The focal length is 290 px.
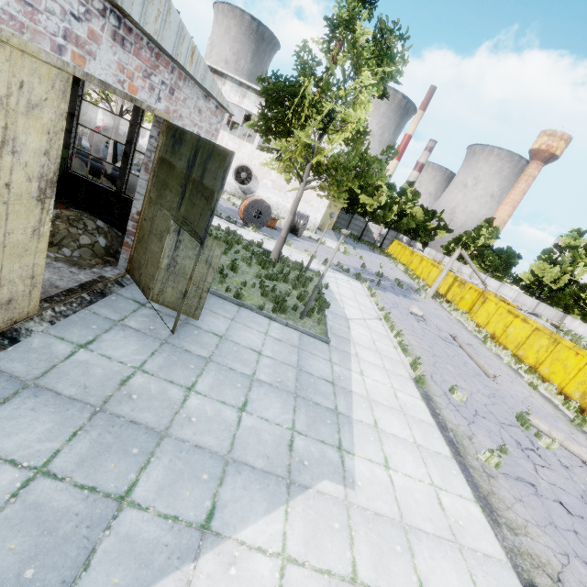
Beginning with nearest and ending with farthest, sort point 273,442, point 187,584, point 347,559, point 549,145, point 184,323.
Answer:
1. point 187,584
2. point 347,559
3. point 273,442
4. point 184,323
5. point 549,145

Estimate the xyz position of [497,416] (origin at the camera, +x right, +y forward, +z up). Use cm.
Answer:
(675, 971, -408)

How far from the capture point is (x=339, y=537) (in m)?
4.05

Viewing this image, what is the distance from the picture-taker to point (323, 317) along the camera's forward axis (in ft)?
36.5

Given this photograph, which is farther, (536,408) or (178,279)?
(536,408)

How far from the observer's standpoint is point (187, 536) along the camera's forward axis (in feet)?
11.0

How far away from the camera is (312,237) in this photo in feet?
96.1

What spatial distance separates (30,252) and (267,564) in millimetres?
5407

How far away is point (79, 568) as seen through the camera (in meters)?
2.78

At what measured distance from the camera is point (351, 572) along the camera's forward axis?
12.2 feet

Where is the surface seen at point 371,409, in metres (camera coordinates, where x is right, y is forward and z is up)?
(1.87, 7.10, -2.81)

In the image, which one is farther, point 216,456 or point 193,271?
point 193,271

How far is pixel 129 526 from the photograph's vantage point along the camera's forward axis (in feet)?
10.5

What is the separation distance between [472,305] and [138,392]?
2854 cm

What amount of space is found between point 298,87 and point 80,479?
13.0 meters

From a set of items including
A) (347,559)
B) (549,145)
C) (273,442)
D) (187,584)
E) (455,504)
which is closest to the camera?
(187,584)

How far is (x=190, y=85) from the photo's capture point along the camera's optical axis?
682 cm

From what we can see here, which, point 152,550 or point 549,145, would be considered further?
point 549,145

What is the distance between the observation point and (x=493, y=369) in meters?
14.7

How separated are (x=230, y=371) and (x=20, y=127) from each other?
4.91 m

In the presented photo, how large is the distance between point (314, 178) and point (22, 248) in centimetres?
1155

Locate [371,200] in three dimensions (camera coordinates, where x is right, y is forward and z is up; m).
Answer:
(11.77, 44.56, 14.13)

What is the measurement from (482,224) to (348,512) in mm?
51103
